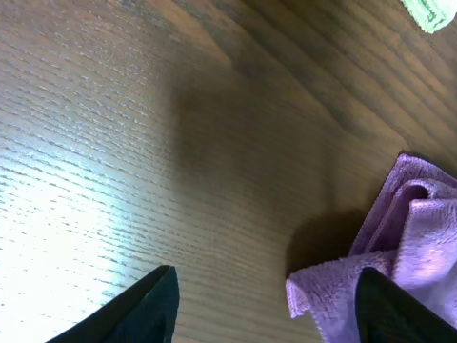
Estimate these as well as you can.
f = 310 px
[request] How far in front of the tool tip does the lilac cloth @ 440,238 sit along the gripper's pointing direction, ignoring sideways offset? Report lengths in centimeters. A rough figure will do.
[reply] 8 centimeters
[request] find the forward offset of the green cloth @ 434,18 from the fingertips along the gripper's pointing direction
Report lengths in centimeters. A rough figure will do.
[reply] 14 centimeters
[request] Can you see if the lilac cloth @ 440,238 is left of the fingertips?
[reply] no
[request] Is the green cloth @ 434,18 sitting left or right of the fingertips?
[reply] right
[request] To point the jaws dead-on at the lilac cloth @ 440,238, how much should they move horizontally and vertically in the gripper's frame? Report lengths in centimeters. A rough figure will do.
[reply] right: 11 centimeters / down: 5 centimeters
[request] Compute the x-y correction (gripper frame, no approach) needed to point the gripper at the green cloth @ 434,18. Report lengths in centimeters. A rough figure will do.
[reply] right: 10 centimeters / up: 7 centimeters
